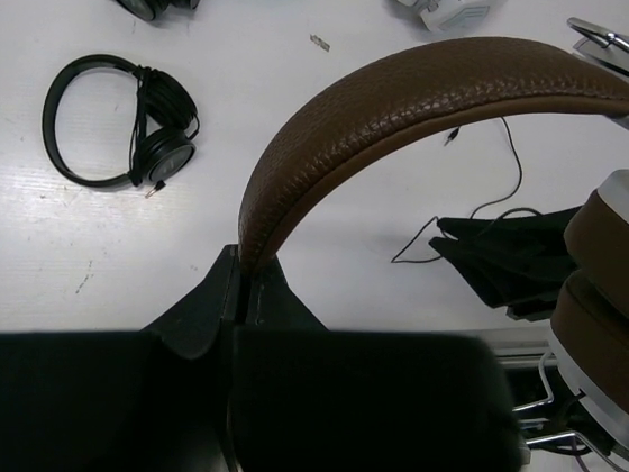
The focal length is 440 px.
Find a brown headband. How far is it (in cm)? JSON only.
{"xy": [422, 91], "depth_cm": 9.5}
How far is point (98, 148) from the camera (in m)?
0.511
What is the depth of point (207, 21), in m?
0.552
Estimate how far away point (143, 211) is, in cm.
52.0
